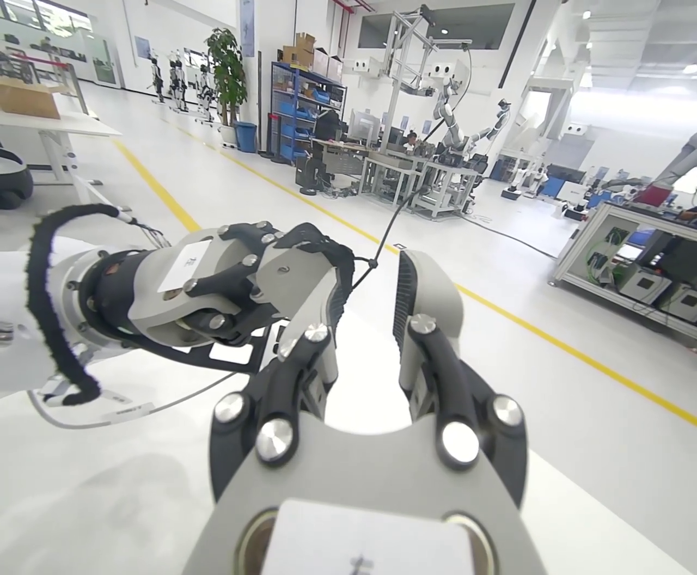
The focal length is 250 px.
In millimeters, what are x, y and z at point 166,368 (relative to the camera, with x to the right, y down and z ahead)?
(-306, 151, 367)

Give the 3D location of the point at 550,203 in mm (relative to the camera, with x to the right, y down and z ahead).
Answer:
(4452, -1599, 5964)

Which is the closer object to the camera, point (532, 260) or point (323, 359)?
point (323, 359)

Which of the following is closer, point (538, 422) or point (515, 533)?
point (515, 533)

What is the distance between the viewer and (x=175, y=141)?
4.352m

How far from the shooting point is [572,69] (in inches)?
192.01

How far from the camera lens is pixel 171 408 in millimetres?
324

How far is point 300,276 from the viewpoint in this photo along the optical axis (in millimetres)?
128

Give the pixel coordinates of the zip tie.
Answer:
[390, 228]

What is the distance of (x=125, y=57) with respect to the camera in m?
4.977

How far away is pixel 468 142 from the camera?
12.456ft

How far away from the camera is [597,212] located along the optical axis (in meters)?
2.341

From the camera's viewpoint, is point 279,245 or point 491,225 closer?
point 279,245

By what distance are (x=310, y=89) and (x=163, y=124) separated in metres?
3.152

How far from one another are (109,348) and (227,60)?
5978mm

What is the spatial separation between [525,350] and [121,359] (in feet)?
6.488

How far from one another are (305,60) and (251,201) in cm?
302.5

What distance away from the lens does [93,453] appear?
10.54 inches
